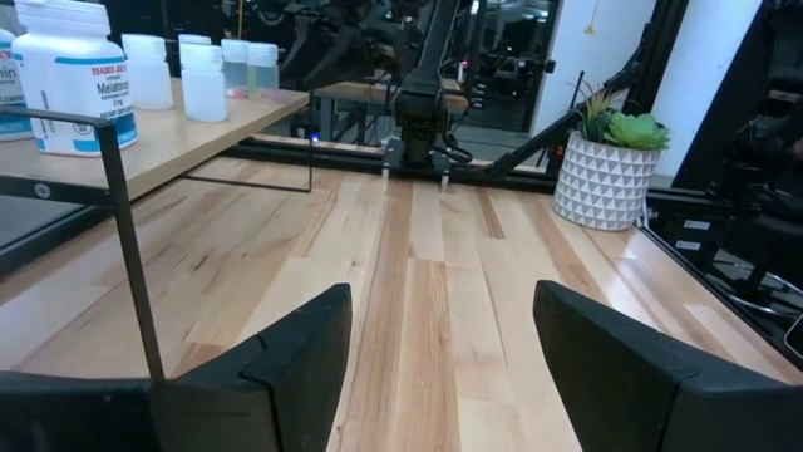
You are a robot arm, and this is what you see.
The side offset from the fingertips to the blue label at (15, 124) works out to 9.8 inches to the left.
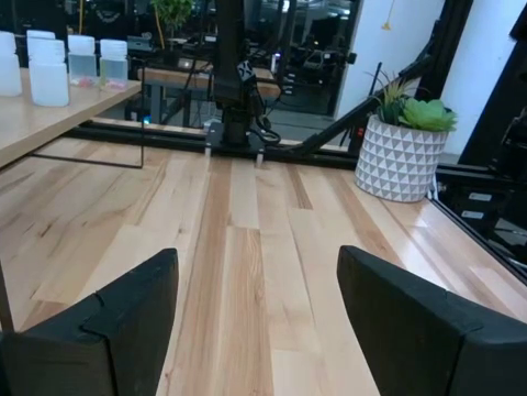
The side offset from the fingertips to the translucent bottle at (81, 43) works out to 7.3 inches to the left.
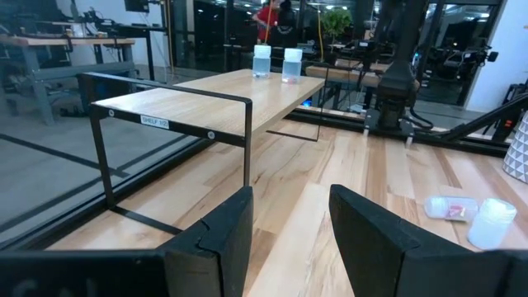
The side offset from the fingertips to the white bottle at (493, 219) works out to 10.5 inches to the right.
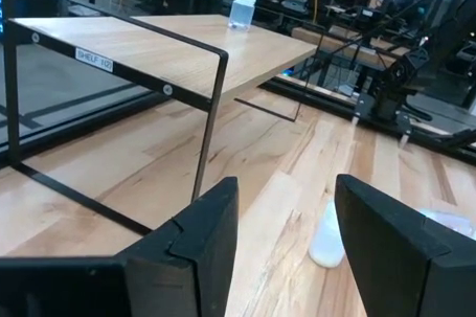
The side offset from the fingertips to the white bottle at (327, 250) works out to 2.3 inches to the right.
